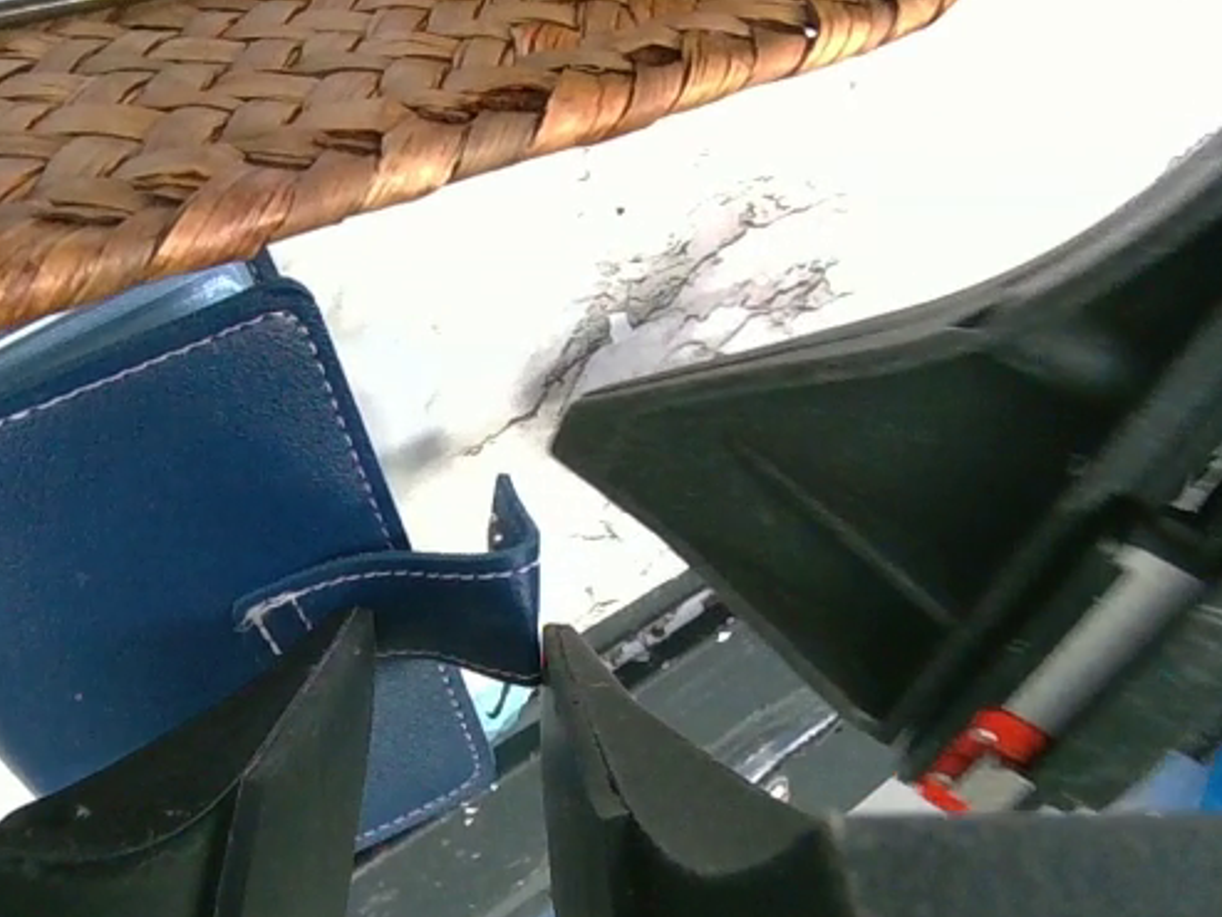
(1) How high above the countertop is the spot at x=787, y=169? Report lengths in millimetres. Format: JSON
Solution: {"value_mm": 0}
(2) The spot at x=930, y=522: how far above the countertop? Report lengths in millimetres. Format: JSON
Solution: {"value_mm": 82}
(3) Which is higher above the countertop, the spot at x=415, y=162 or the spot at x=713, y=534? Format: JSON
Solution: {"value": "spot at x=415, y=162"}
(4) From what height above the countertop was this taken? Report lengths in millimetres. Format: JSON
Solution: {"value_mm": 152}
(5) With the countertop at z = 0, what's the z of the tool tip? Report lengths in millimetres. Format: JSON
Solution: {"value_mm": 47}
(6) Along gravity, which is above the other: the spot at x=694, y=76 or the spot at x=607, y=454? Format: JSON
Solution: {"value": "spot at x=694, y=76"}
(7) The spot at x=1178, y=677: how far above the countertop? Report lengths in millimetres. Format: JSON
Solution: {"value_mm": 121}
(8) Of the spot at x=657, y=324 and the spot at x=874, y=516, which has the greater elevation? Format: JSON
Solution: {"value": "spot at x=874, y=516"}
